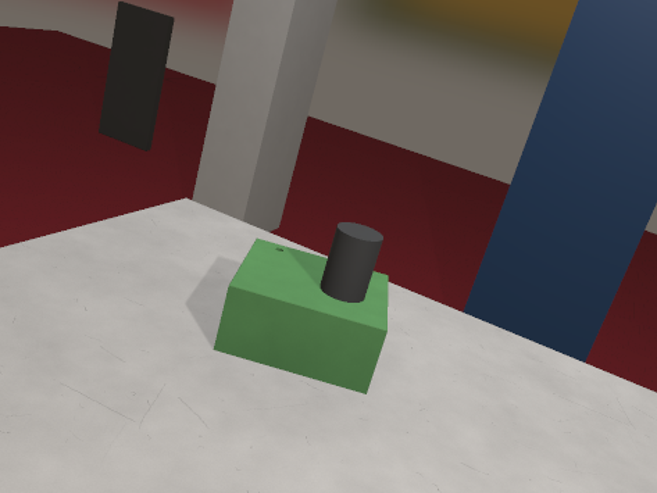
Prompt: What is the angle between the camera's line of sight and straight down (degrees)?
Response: 71

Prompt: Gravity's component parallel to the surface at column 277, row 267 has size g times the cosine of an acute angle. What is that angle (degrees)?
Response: 90

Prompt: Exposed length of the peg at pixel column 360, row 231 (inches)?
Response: 2

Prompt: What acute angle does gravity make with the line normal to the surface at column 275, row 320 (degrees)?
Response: 90

